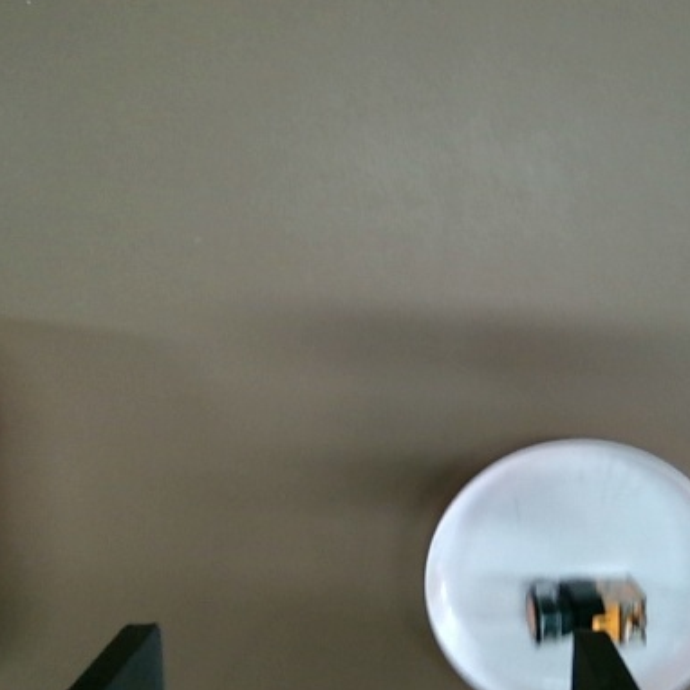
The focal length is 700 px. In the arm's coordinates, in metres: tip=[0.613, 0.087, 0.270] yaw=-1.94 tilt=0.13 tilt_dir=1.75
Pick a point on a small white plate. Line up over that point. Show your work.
Small white plate: at (578, 506)
Going straight down, the gripper lands at: (445, 410)
Gap right in the image ≈ 0.083 m
Gap up in the image ≈ -0.059 m
Image right, in the arm's axes = (cos(yaw), sin(yaw)) = (cos(-1.94), sin(-1.94)) = (-0.361, -0.933)
Image up, in the arm's axes = (-sin(yaw), cos(yaw)) = (0.933, -0.361)
Move = gap right × image right + gap up × image up = 0.083 × (-0.361, -0.933) + (-0.059) × (0.933, -0.361) = (-0.085, -0.056) m
Target = tip + move = (0.613, 0.087) + (-0.085, -0.056) = (0.528, 0.031) m
Distance to move = √((-0.085)² + (-0.056)²) = 0.102 m
Lined up before the move (within 0.02 m)? 0.102 ≥ 0.02, so no
